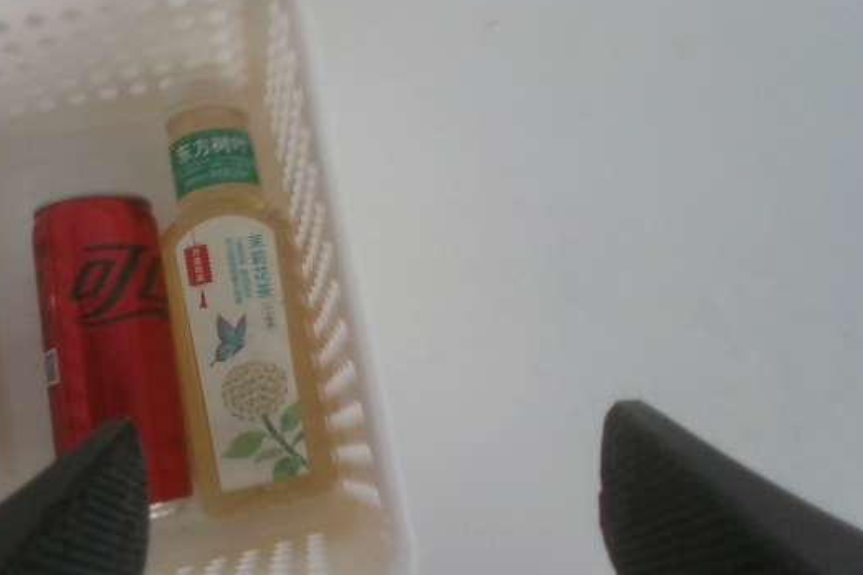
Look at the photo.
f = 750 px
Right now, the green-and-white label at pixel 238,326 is twenty centimetres from the gripper tips.
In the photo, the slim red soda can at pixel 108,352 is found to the left of the gripper.
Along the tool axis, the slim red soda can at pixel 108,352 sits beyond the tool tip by eighteen centimetres.
